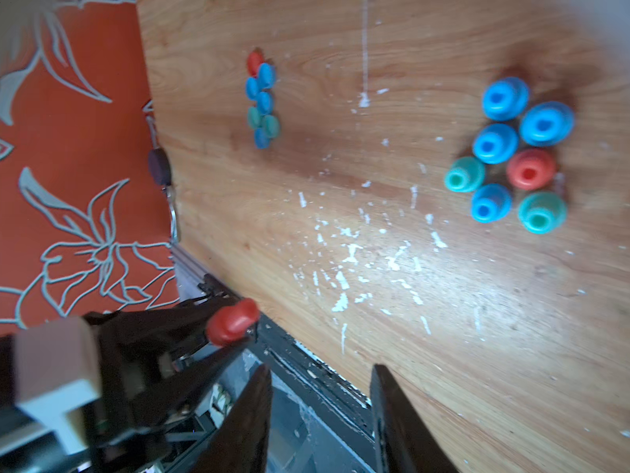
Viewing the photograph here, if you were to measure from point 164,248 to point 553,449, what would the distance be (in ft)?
2.73

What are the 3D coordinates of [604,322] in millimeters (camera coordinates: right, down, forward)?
(202, 55, 180)

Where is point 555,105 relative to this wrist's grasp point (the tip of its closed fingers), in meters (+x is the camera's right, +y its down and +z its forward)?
(0.142, -0.122, 0.057)

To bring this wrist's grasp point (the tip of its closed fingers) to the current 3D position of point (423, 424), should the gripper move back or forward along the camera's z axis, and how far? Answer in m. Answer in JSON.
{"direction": "back", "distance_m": 0.027}

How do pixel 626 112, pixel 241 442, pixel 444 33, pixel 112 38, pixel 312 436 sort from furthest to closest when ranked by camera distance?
pixel 112 38
pixel 312 436
pixel 444 33
pixel 626 112
pixel 241 442

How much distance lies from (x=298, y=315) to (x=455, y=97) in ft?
1.12

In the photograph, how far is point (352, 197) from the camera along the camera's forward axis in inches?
11.71

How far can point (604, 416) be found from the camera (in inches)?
7.63

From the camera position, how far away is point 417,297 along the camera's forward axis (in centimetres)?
27.4

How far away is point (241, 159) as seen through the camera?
1.392ft

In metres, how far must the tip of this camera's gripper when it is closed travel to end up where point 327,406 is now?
0.40

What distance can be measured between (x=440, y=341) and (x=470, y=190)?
0.15m

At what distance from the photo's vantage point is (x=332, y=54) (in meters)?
0.27

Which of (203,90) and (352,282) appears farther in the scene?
(203,90)

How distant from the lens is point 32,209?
0.56 m

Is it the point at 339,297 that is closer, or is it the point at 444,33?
the point at 444,33

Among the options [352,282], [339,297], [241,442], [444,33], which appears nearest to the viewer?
[241,442]

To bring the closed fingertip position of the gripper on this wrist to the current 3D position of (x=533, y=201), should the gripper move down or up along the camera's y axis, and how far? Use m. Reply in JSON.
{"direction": "up", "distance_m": 0.071}

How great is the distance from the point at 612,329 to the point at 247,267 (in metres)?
0.46

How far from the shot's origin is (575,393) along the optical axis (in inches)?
7.97

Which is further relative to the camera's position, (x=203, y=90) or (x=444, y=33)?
(x=203, y=90)

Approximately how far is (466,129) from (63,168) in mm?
754

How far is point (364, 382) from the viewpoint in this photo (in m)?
0.36

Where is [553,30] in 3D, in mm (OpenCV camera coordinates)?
(151, -121, 160)

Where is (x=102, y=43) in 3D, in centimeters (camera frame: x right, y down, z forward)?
(-44.3, -37.5, 55.5)

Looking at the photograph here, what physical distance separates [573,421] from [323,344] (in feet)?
0.90

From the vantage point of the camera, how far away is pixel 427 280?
0.26m
